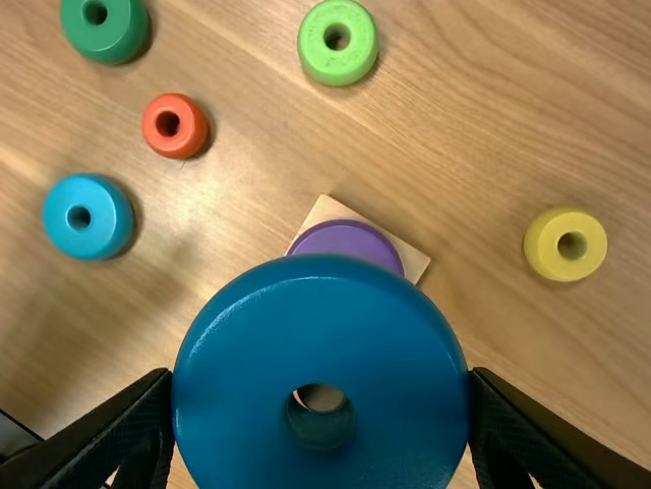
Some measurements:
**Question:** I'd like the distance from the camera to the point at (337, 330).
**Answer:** approximately 8.1 centimeters

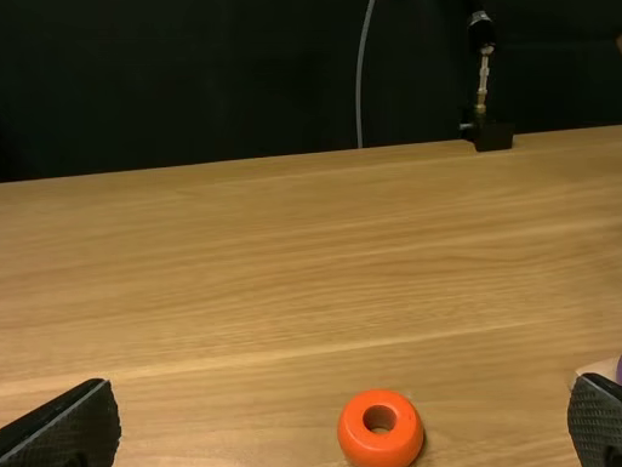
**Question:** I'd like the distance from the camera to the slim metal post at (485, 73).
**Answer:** approximately 58.1 centimeters

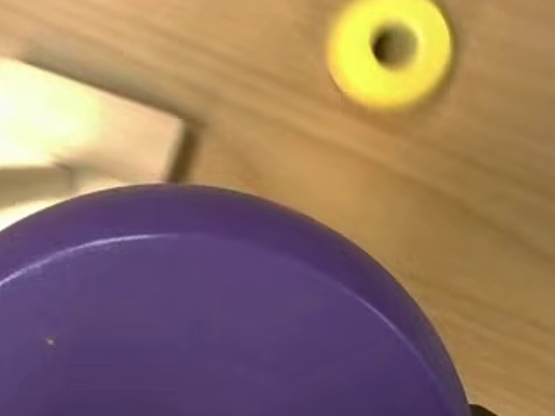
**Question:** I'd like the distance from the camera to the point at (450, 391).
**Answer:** approximately 8.2 centimeters

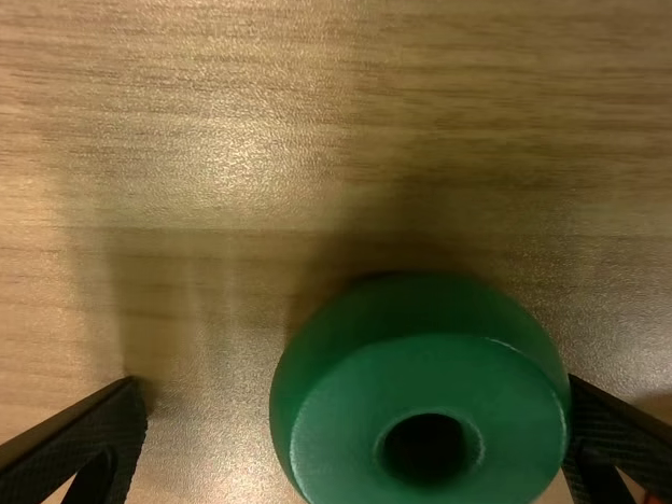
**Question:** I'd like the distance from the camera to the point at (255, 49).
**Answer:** approximately 6.8 centimeters

